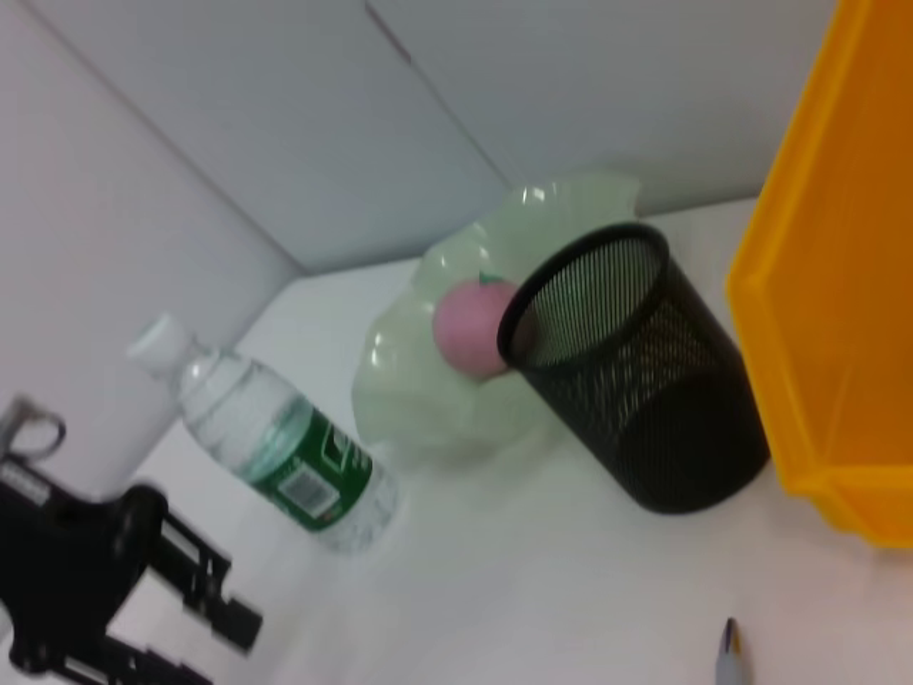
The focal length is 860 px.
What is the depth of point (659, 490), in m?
0.377
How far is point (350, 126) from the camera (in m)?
0.701
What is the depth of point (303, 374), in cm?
77.4
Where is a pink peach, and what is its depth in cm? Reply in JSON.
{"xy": [474, 326], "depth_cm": 52.5}
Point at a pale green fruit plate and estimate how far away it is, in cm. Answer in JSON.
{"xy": [430, 387], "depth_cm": 57.1}
